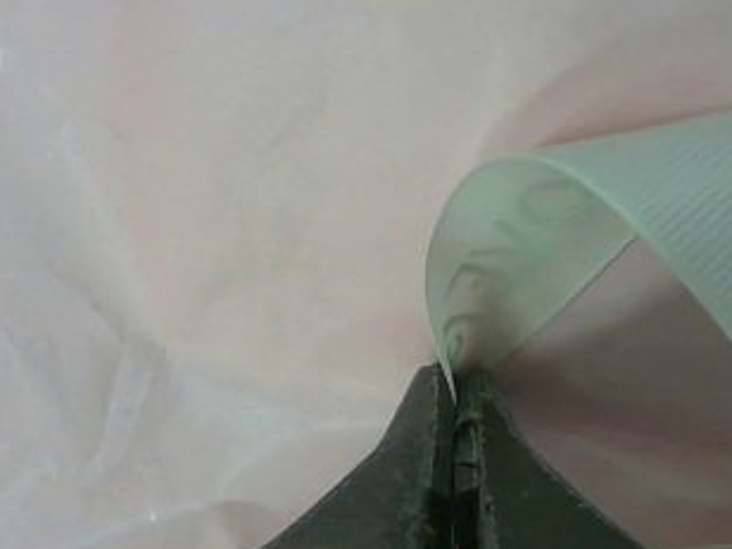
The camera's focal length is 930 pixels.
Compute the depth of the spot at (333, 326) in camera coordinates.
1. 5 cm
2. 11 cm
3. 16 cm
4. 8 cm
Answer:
3. 16 cm
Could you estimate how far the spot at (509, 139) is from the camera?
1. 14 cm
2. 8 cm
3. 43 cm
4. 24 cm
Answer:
1. 14 cm
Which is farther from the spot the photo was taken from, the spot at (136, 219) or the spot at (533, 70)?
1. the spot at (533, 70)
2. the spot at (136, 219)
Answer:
2. the spot at (136, 219)
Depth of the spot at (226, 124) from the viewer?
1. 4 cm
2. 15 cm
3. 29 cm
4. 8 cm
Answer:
2. 15 cm
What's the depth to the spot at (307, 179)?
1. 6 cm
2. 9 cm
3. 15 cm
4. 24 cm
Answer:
3. 15 cm
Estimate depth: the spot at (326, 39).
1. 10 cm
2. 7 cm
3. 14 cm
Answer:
3. 14 cm
